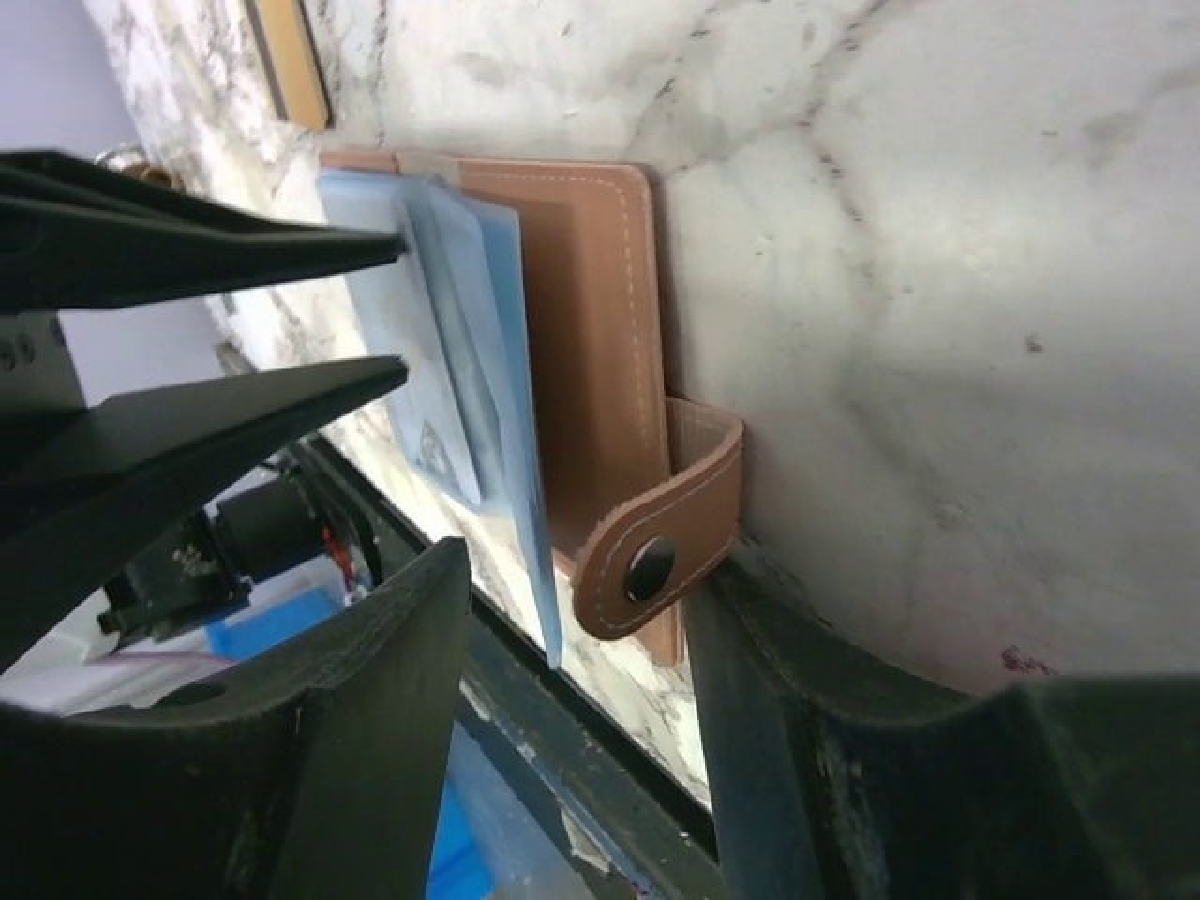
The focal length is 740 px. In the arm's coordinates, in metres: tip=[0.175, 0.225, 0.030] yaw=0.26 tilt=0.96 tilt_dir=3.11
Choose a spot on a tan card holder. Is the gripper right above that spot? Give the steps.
Tan card holder: at (640, 464)
Spot straight below the gripper: (623, 526)
Gap right in the picture ≈ 0.004 m
Gap up in the picture ≈ 0.020 m
Picture right, in the arm's axes = (cos(yaw), sin(yaw)) = (cos(0.26), sin(0.26)) = (0.966, 0.257)
Picture up, in the arm's axes = (-sin(yaw), cos(yaw)) = (-0.257, 0.966)
Move = gap right × picture right + gap up × picture up = 0.004 × (0.966, 0.257) + 0.020 × (-0.257, 0.966) = (-0.001, 0.020) m
Goal = tip + move = (0.175, 0.225) + (-0.001, 0.020) = (0.174, 0.245) m
Distance to move = √((-0.001)² + 0.020²) = 0.02002 m
Lined up (within 0.02 m)? 0.02002 ≥ 0.02, so no
